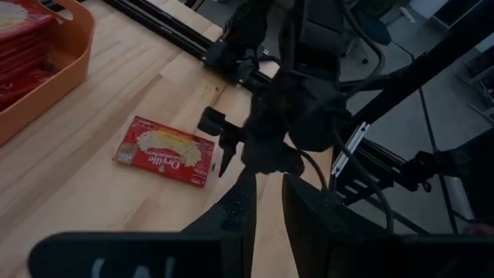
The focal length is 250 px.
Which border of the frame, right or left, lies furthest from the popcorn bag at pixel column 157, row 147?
right
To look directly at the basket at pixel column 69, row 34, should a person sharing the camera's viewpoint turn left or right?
left
